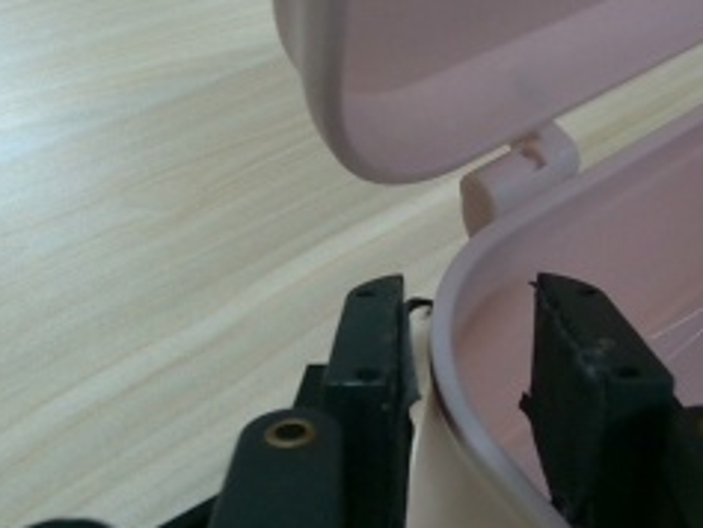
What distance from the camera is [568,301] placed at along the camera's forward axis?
89 mm

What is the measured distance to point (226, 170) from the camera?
278 millimetres

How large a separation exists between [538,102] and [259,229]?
0.604 ft

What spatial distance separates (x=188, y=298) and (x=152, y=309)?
1.3 centimetres

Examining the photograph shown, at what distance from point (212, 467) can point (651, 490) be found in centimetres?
15.8

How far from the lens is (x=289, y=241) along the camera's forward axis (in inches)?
10.11

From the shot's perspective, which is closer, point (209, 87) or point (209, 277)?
point (209, 277)

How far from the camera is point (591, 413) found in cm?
7.3

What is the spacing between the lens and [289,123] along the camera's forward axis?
296 mm

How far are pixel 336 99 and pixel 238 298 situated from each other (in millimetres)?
175

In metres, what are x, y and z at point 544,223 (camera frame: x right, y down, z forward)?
(0.030, -0.006, 0.096)

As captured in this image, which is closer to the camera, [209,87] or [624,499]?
[624,499]

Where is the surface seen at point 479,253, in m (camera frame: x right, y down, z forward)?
(0.018, -0.001, 0.088)

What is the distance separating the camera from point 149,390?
0.718 ft

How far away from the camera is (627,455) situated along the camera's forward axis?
0.233ft

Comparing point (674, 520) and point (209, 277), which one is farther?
point (209, 277)

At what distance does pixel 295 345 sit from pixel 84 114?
0.494 ft

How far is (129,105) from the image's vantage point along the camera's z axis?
300 millimetres

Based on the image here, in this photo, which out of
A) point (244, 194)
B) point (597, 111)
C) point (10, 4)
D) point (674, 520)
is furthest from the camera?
point (10, 4)

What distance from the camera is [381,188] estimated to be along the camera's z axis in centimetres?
27.4

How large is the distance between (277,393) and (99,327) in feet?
0.222

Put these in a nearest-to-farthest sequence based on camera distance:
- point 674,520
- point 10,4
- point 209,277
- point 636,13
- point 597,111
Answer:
1. point 674,520
2. point 636,13
3. point 209,277
4. point 597,111
5. point 10,4

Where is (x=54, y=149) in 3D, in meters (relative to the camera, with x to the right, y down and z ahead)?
(-0.123, -0.048, 0.283)
